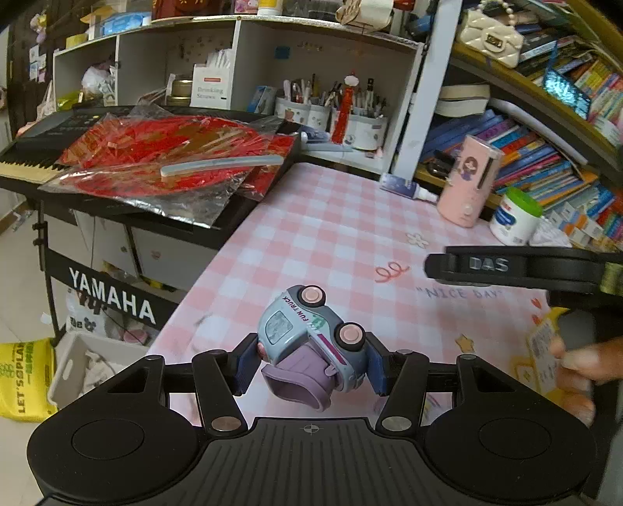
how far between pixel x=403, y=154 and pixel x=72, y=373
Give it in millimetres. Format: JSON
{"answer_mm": 1153}
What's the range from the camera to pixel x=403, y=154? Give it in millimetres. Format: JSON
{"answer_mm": 517}
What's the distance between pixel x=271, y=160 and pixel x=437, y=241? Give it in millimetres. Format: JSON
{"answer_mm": 284}
